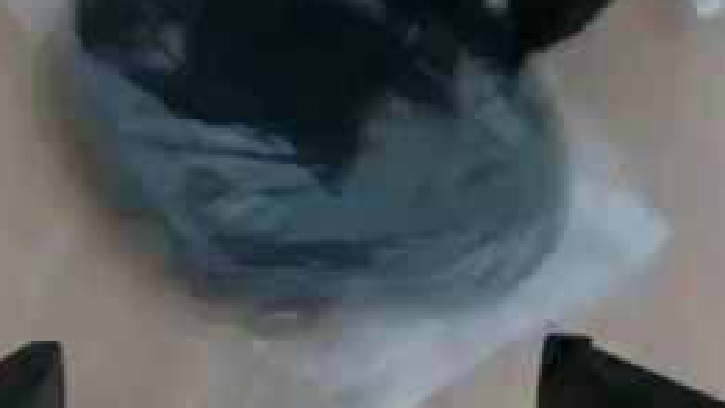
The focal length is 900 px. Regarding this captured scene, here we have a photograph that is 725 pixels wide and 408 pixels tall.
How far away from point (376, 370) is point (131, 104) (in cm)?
5.2

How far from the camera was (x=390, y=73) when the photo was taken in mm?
142

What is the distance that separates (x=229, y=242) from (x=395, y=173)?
0.029 metres

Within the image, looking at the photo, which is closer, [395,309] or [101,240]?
[101,240]

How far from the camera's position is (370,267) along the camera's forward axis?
0.135 m

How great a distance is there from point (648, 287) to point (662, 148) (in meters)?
0.037

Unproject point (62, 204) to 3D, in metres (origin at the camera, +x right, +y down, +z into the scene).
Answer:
(-0.040, 0.000, 0.116)

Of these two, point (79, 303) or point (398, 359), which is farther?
point (398, 359)

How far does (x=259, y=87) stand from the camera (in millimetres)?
130

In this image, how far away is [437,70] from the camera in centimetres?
14.7

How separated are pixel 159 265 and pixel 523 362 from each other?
6.3 cm

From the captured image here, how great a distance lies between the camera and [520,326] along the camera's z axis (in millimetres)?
154

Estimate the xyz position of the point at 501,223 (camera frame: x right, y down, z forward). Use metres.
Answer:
(0.021, 0.003, 0.149)

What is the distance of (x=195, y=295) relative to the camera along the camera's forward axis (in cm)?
12.2

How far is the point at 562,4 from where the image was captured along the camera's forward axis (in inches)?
6.35

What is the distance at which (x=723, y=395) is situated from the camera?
0.176 metres

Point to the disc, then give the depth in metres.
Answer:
(320, 112), 0.134 metres

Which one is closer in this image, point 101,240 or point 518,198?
point 101,240
